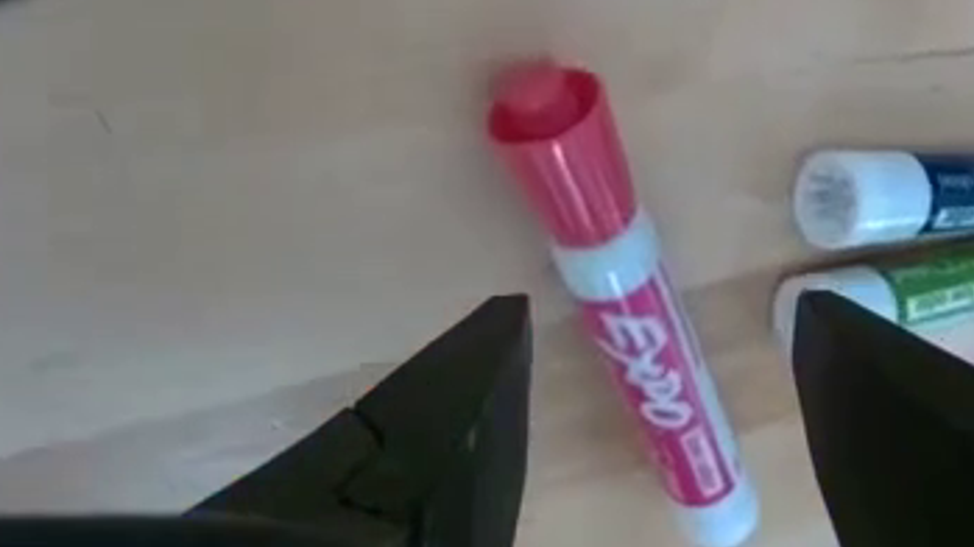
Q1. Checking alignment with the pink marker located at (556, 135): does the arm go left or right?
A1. Left.

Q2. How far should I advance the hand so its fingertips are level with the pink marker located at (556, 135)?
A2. ~2.6 centimeters.

